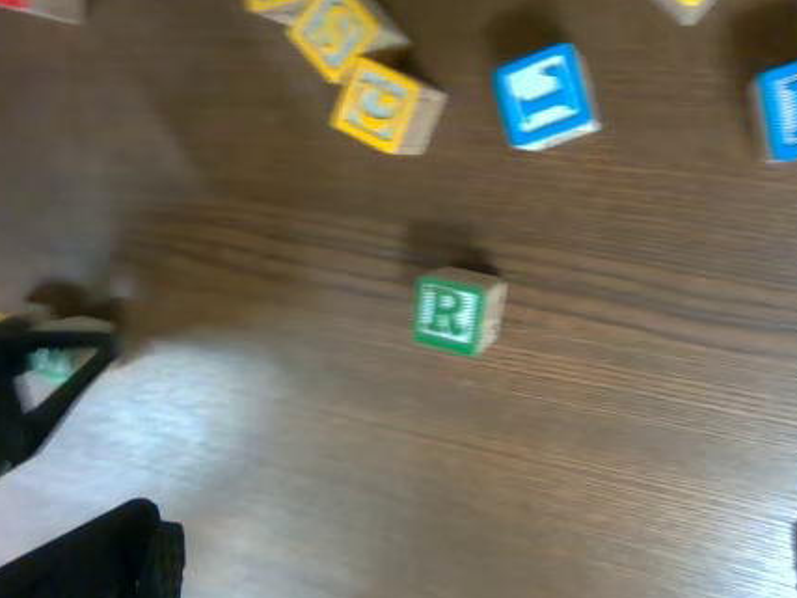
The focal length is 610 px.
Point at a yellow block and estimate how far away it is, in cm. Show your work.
Position in the image: (378, 97)
Edge pixels: (362, 140), (394, 69)
Span in the image = sqrt((394 - 362)^2 + (140 - 69)^2) = 78 px
Actual span ≈ 3.1 cm
Depth = focal length * actual span / span in the image = 610 * 3.1 / 78 = 24.2 cm
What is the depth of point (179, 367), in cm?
35.3
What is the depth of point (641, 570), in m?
0.288
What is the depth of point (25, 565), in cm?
6.8
